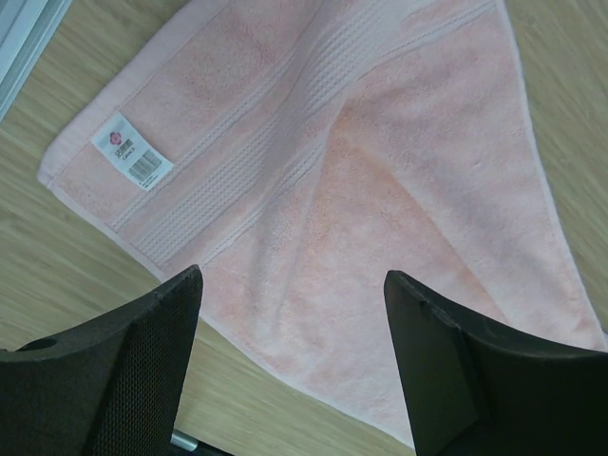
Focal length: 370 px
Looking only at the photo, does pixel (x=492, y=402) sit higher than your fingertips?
no
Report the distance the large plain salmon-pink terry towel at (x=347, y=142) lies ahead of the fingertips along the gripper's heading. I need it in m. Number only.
0.144
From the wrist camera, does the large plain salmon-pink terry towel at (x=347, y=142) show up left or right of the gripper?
right
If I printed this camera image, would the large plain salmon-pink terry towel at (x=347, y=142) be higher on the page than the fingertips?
yes
